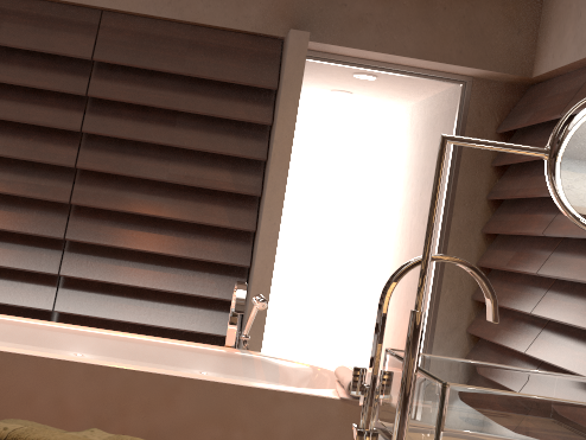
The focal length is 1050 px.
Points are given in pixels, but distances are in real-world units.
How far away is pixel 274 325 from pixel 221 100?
51.4 inches

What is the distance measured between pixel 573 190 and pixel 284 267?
4.63m

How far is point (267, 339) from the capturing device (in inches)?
232

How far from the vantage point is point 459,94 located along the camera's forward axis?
602 cm

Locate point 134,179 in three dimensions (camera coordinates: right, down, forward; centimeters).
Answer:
(-84, -21, 554)

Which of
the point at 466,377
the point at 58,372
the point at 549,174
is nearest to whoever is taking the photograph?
the point at 549,174

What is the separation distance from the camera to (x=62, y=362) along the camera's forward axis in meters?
3.04

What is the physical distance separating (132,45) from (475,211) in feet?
6.97

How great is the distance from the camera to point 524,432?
50.8 inches

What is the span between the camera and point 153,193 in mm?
5515

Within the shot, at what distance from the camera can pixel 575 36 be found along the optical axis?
205 inches

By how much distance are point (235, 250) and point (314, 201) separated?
63 cm

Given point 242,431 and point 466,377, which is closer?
point 466,377

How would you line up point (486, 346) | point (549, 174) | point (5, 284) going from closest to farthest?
point (549, 174) → point (5, 284) → point (486, 346)

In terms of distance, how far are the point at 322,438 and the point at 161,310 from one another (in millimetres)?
2504

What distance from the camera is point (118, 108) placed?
5513 millimetres

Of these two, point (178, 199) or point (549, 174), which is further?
point (178, 199)

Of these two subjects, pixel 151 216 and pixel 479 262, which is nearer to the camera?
pixel 151 216

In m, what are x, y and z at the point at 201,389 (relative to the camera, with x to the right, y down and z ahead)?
(-0.27, 0.50, 3.09)

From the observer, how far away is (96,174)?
5511 millimetres

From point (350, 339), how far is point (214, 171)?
1.26 m

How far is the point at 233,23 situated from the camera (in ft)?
18.3

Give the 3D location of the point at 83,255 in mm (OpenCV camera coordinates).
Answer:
(-1099, 187, 5474)
